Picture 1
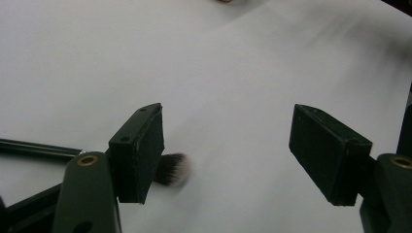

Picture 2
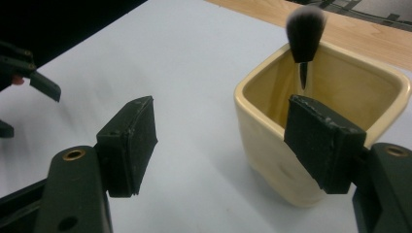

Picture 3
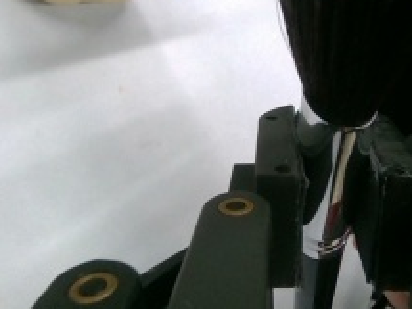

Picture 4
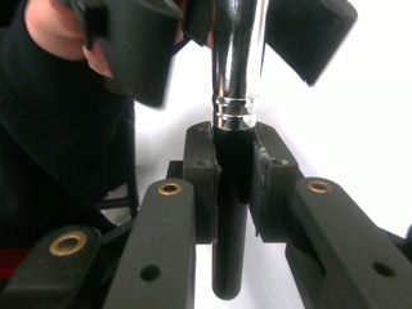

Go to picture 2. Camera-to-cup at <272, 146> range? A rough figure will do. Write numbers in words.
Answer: one hundred thirty-five millimetres
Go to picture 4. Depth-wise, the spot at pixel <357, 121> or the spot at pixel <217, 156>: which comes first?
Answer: the spot at pixel <217, 156>
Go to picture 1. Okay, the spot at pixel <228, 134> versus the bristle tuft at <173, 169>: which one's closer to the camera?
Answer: the bristle tuft at <173, 169>
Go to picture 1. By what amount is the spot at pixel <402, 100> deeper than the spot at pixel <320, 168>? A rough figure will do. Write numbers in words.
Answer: two hundred six millimetres
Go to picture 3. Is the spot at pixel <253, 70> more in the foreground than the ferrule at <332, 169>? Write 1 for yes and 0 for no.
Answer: 0
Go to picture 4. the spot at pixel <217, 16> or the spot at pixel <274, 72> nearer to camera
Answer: the spot at pixel <217, 16>
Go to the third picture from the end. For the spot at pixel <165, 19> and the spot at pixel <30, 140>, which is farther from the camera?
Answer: the spot at pixel <165, 19>
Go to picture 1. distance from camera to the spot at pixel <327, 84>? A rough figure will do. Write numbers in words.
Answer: two hundred seventy-five millimetres
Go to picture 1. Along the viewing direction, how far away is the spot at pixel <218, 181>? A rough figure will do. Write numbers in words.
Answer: one hundred seventy-eight millimetres
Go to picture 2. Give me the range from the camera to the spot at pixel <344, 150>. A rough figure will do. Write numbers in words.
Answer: seventy-one millimetres
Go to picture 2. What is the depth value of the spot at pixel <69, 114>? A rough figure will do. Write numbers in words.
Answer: three hundred fifty-one millimetres
